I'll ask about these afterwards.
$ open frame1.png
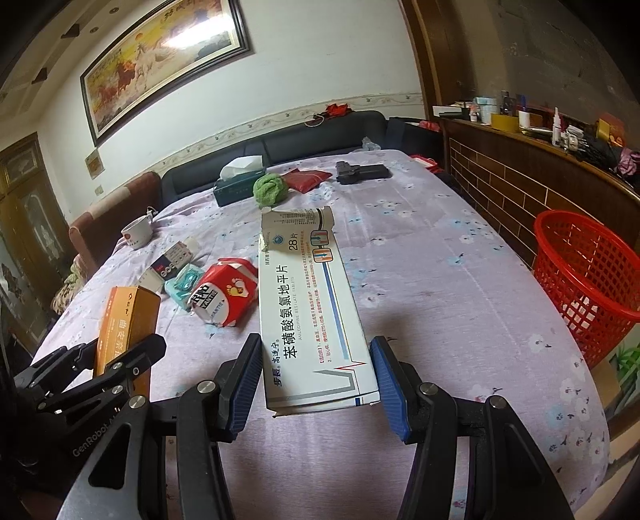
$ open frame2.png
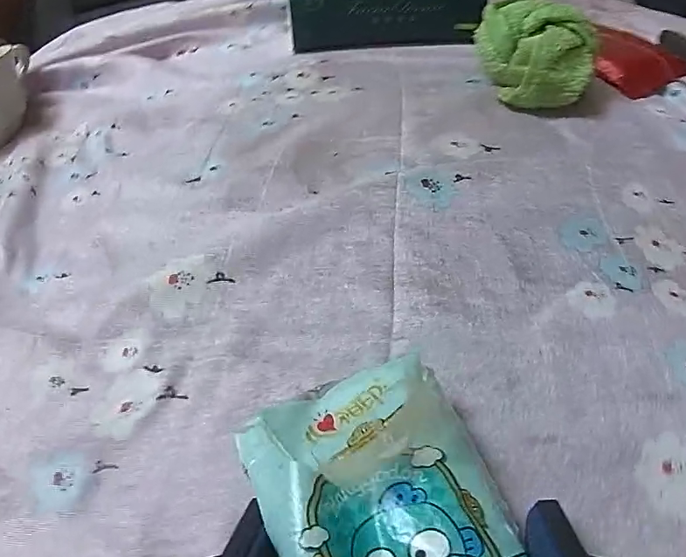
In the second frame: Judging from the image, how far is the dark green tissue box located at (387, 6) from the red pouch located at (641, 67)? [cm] 18.2 cm
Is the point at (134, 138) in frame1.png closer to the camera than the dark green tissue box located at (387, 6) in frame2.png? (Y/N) N
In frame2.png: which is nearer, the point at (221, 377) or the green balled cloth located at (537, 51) The point at (221, 377)
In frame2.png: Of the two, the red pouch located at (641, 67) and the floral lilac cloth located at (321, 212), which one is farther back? The red pouch
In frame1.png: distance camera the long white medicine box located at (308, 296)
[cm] 12.7 cm
